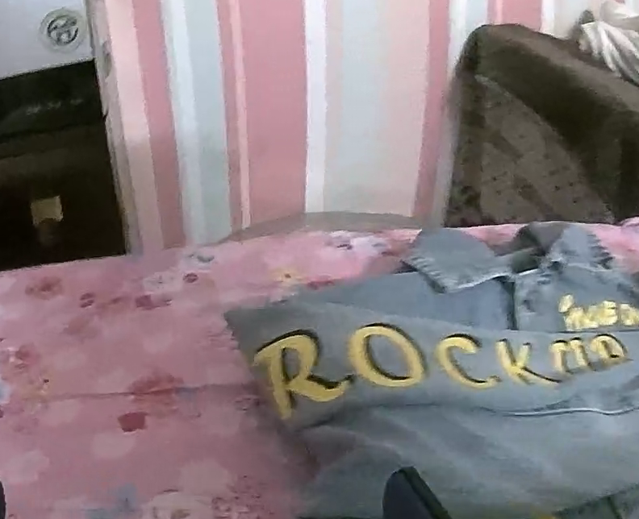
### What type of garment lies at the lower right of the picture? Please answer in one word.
Jacket

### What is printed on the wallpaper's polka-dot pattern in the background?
The wallpaper is striped, not polka-dotted.

### which is deeper the spot at pixel (28, 43) or the pink floral bed near (45, 469)
The spot at pixel (28, 43).

### Quick one: depth of the spot at pixel (469, 483)?
Roughly 216 mm.

### Who is nearer to the camera, the spot at pixel (439, 158) or the spot at pixel (202, 499)?
The spot at pixel (202, 499).

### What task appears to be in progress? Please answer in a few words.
Folding clothing on a bed.

